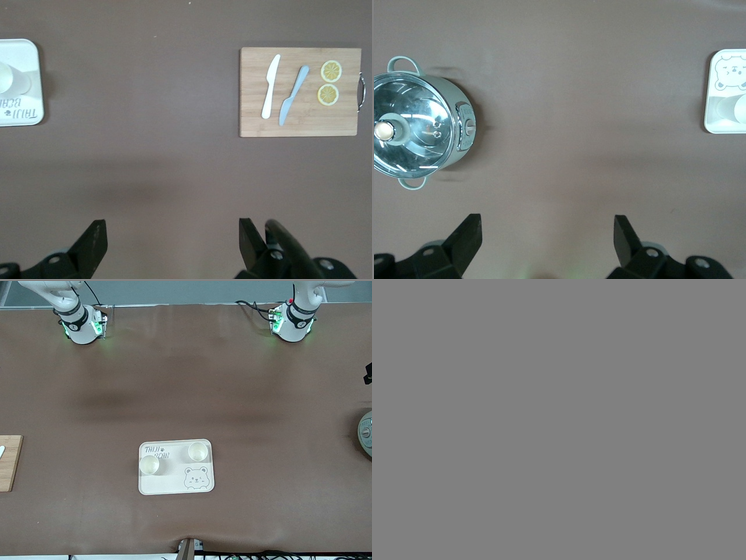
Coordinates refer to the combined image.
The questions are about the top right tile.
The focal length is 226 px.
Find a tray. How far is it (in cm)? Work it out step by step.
Position in the image: (714, 119)
Edges: (724, 49), (724, 133)
Size in the image = 133 - 49 = 84 px
True size ~ 22.1 cm
Depth = focal length * true size / size in the image = 226 * 22.1 / 84 = 59.5 cm
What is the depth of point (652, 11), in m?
0.57
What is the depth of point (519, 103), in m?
0.62
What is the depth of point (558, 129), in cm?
63.4
